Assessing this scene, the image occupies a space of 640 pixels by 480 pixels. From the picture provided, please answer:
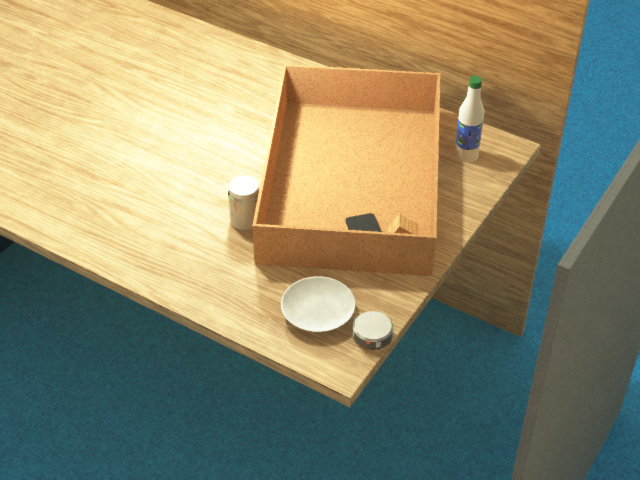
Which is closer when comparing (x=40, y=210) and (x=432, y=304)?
(x=40, y=210)

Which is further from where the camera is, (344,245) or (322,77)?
(322,77)

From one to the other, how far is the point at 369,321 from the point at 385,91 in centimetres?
77.1

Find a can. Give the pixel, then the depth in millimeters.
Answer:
(372, 330), 2352 millimeters

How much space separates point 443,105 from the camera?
3104 mm

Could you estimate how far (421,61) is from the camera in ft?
10.009

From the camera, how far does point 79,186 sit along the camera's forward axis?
2.724 metres

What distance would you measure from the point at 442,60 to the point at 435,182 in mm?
575

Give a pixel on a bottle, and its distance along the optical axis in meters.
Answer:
(470,123), 2.706 meters

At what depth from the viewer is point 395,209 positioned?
104.89 inches

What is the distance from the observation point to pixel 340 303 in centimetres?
244.3

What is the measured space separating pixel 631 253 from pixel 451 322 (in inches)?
53.53

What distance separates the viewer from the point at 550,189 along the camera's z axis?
10.127 feet

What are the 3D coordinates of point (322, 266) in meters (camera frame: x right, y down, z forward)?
(0.006, 0.059, 2.522)

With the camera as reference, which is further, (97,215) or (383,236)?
(97,215)

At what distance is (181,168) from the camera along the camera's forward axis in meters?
2.772

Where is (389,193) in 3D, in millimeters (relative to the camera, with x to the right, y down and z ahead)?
(167, -112, 2704)

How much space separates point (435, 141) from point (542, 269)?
3.909 ft

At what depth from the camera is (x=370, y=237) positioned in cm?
244.6
